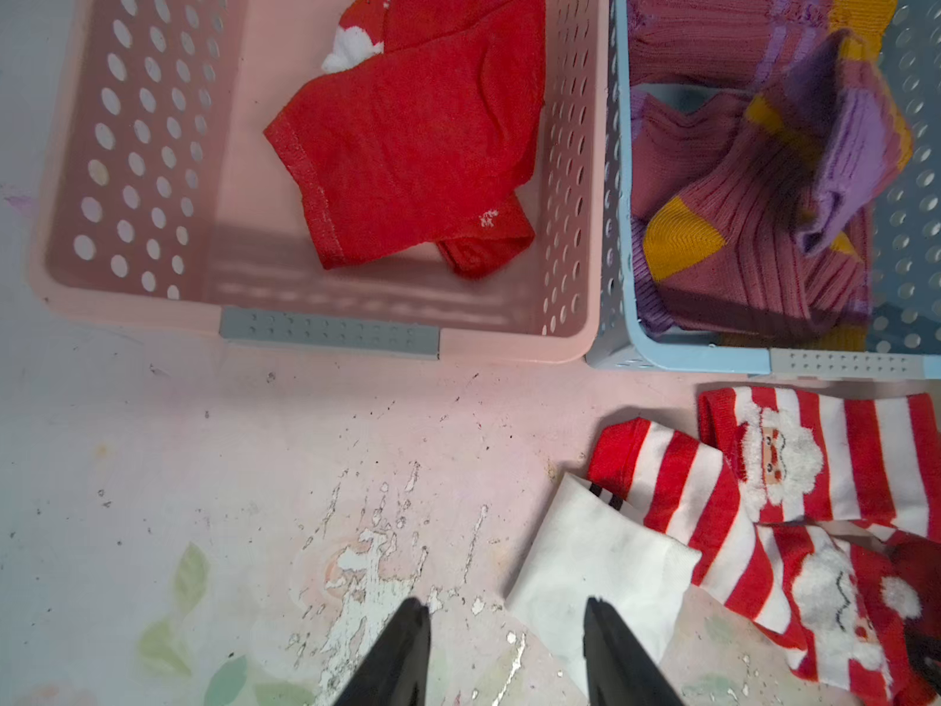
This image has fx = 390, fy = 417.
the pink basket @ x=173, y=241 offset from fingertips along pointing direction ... 5.7in
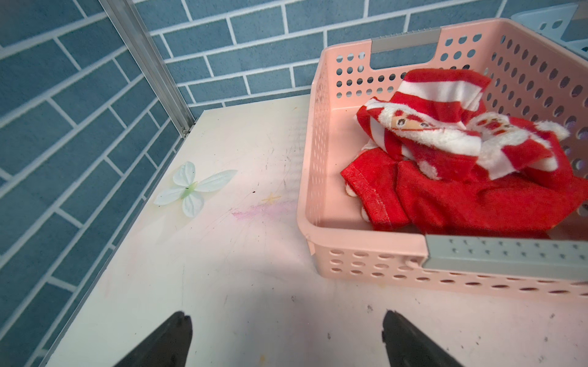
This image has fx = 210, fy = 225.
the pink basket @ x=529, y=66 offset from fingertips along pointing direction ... 6.9in
